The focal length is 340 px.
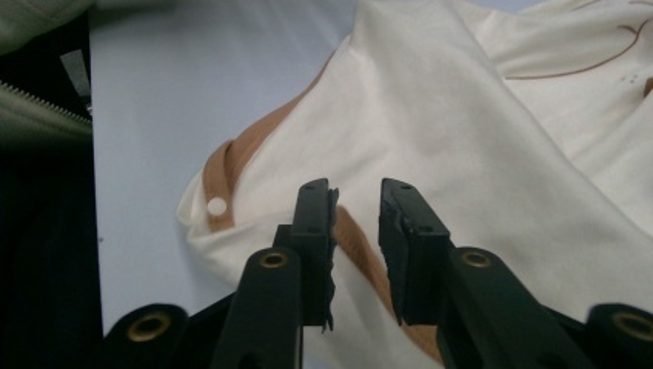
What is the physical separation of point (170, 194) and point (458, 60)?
0.169m

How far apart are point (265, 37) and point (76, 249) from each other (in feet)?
0.590

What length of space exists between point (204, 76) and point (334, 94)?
0.095m

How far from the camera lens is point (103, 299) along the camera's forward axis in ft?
0.522

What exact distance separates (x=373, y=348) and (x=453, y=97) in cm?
12.6

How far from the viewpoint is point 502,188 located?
0.156 meters

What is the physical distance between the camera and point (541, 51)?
0.637ft

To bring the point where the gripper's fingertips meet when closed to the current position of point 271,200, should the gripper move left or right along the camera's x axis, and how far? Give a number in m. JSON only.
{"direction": "left", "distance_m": 0.036}

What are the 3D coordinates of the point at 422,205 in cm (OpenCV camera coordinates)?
(2.5, 0.6, 8.8)

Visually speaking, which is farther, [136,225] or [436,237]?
[136,225]

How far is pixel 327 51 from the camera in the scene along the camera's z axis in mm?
219

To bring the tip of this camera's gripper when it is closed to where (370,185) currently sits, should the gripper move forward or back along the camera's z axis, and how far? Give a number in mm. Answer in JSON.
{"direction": "forward", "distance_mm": 56}

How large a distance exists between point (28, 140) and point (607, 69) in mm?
352

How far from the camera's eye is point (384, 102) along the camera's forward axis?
18.9cm

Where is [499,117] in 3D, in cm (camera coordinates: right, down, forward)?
(8.4, -3.2, 16.0)

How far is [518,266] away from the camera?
0.141 metres

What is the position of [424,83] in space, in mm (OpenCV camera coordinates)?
(53, -54, 180)

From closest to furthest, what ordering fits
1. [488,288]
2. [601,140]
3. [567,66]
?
[488,288], [601,140], [567,66]

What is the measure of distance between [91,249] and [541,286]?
0.231 meters

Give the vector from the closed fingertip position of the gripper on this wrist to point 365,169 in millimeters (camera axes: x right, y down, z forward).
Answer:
(12, -14, 60)

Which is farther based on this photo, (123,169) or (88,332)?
(123,169)

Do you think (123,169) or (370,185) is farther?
(123,169)

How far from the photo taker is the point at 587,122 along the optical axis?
168mm

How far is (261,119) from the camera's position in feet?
0.654

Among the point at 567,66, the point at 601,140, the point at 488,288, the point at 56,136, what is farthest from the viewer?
the point at 56,136

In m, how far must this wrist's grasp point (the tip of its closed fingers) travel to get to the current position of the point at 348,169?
0.063

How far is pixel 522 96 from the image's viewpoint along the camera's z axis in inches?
7.12
